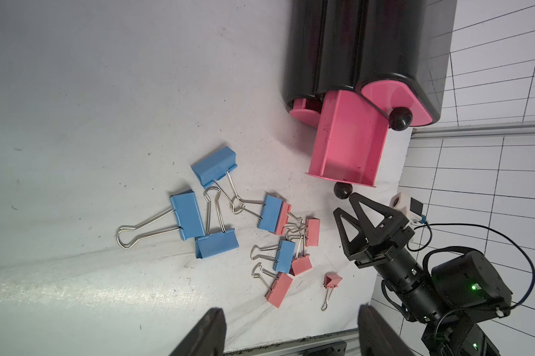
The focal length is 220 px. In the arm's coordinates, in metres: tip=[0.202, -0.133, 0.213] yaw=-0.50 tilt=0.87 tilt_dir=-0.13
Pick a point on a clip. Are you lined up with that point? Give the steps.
Clip: at (213, 244)
Going straight down, the gripper lands at: (144, 219)
Error right in the picture: about 0.069 m
Error up in the picture: about -0.044 m
Picture right, in the arm's axes = (cos(yaw), sin(yaw)) = (cos(-0.50), sin(-0.50)) = (0.878, -0.479)
Picture up, in the arm's axes = (-sin(yaw), cos(yaw)) = (0.479, 0.878)
Move = error right * picture right + error up * picture up = 0.069 * (0.878, -0.479) + (-0.044) * (0.479, 0.878) = (0.040, -0.072) m
Goal = tip + move = (0.202, -0.133) + (0.040, -0.072) = (0.242, -0.205) m
Length of the move = sqrt(0.040^2 + (-0.072)^2) = 0.082 m
Lined up (within 0.02 m)? 0.082 >= 0.02, so no
